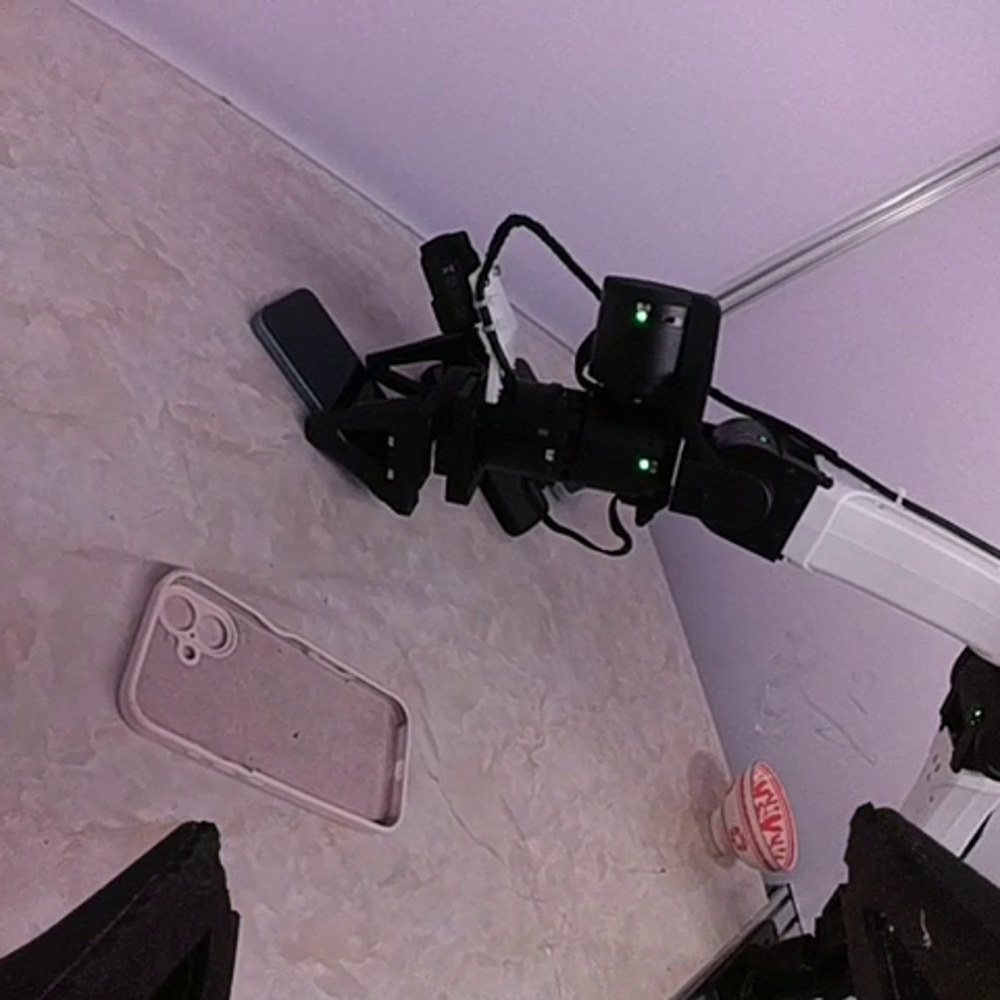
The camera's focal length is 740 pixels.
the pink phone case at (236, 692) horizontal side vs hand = Left.
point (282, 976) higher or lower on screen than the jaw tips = Lower.
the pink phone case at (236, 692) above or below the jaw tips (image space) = Above.
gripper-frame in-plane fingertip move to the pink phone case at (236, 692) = Left 0.127 m, down 0.118 m.
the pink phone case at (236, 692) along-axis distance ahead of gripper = 0.168 m.
